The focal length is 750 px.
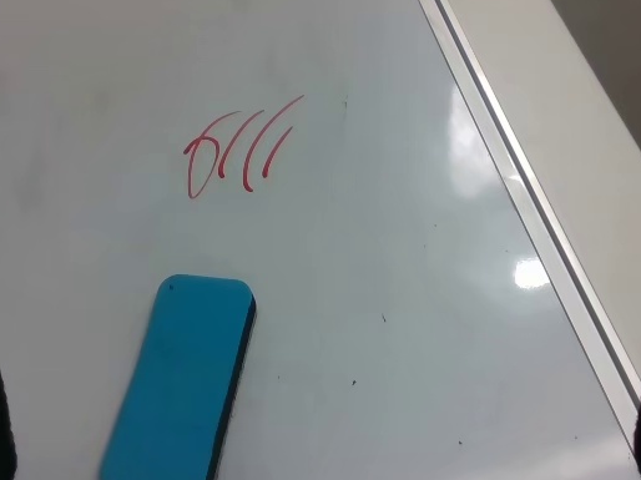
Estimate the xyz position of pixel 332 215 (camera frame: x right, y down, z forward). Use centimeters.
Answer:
(0.7, -1.5, 43.9)

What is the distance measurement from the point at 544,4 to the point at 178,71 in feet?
0.852

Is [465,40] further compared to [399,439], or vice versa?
[465,40]

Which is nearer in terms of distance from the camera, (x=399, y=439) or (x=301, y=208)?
(x=399, y=439)

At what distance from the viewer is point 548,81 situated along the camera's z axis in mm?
481

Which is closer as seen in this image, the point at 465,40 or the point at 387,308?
the point at 387,308

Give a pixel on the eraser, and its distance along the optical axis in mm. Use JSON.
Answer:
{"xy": [180, 389], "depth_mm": 374}

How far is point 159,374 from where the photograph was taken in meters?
0.380

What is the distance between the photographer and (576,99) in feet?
1.540

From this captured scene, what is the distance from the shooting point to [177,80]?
52.9 centimetres

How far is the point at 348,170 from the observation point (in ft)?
1.502

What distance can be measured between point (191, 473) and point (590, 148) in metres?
0.286

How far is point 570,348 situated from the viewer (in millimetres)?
372

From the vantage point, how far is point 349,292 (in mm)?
405

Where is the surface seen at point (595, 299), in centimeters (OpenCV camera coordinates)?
(13.9, 3.0, 38.5)

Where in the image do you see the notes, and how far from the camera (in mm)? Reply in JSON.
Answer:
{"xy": [238, 156], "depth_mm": 477}

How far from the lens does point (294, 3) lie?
0.565 m

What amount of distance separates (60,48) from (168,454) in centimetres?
35.0

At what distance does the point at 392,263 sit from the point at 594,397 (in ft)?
0.396
